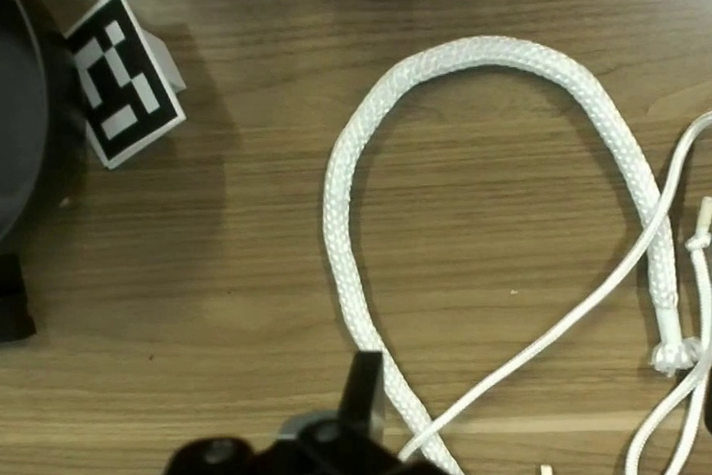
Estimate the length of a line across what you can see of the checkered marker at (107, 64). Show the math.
Actual span ≈ 6.9 cm
Endpoints: (79, 21), (157, 139)
Span in the image = √((157 − 79)² + (139 − 21)²) = 141 px
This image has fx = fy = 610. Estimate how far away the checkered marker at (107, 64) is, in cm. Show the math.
Distance from the camera = focal length × actual span ÷ span in the image = 610 × 6.9 ÷ 141 = 29.9 cm
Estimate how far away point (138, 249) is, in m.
0.344
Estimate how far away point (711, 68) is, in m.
0.316
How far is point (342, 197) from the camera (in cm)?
32.2
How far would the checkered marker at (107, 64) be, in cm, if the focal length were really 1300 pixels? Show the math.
Distance from the camera = focal length × actual span ÷ span in the image = 1300 × 6.9 ÷ 141 = 63.6 cm
